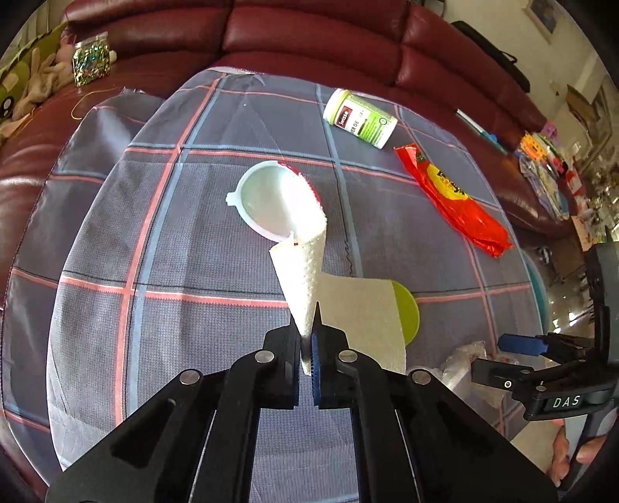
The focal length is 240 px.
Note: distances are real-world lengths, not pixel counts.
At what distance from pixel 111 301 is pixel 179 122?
0.221m

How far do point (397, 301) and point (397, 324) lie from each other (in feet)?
0.069

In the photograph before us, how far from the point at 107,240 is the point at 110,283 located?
3.9 cm

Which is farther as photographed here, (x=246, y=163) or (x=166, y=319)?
(x=246, y=163)

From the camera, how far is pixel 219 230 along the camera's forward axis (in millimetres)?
176

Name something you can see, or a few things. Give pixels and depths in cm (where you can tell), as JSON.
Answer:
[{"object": "tipped-over white supplement bottle", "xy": [360, 118], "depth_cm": 25.6}, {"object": "white plastic lid", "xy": [263, 197], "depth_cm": 17.9}, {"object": "red leather sofa", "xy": [310, 43]}, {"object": "white paper towel", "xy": [306, 279]}, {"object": "grey plaid cloth", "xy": [217, 217], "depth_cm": 18.1}]

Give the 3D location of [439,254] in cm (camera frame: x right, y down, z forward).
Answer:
(14.5, 0.3, 22.0)

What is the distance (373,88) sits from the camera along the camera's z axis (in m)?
0.639

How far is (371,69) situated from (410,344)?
39.42 inches

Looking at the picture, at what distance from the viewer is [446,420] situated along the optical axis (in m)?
0.048

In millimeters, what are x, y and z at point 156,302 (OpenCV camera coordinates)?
(-98, 35, 137)

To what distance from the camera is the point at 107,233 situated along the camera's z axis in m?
0.147

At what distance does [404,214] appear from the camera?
0.772 feet

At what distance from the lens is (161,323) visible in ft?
0.432

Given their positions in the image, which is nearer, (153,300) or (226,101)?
(153,300)

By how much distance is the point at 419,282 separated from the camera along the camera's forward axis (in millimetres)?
196

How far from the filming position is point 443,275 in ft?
0.682

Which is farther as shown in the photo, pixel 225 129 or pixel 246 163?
pixel 225 129
